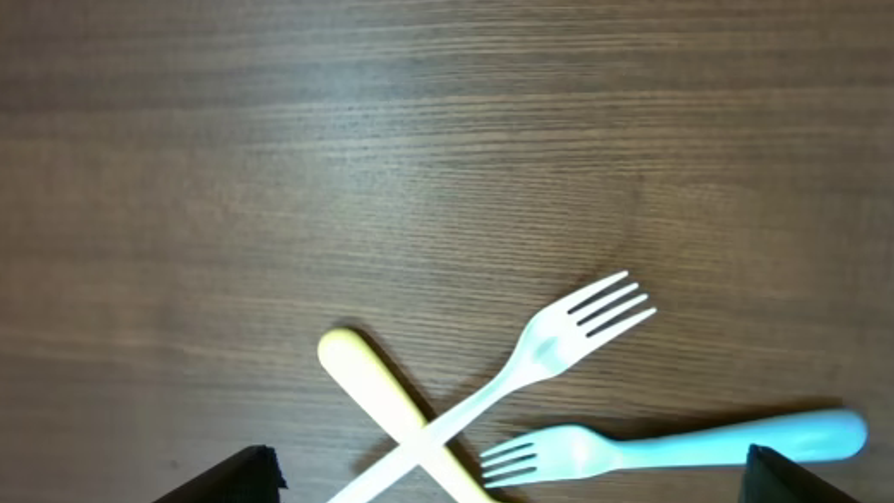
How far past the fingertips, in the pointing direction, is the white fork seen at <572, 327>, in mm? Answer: 129mm
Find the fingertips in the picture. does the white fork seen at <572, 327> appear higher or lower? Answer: higher
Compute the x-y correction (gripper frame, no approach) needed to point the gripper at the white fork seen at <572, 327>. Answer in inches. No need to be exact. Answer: 1in to the right, then 2in down
